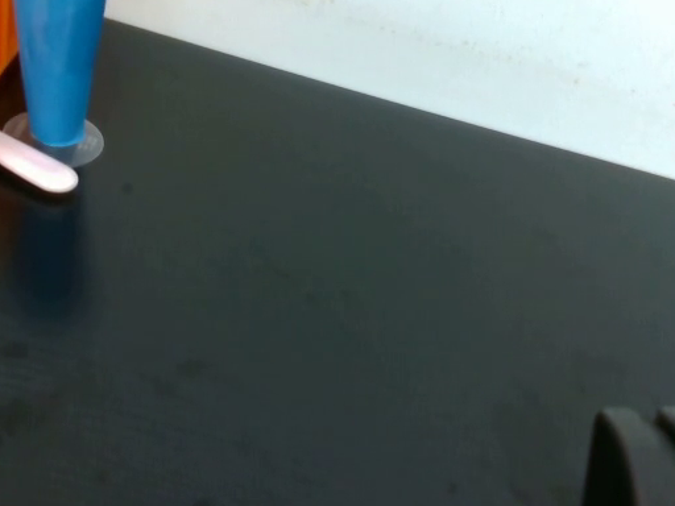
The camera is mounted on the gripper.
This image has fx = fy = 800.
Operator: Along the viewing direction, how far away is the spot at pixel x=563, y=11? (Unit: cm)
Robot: 54.8 cm.
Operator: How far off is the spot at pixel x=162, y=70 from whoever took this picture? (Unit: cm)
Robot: 53.9 cm.
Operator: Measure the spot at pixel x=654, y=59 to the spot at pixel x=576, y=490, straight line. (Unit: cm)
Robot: 32.7 cm.
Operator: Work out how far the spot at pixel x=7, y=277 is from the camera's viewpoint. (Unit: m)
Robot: 0.378 m.
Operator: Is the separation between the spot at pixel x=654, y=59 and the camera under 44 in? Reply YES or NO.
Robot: YES.
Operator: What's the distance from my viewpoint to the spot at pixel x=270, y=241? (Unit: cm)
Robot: 44.5 cm.
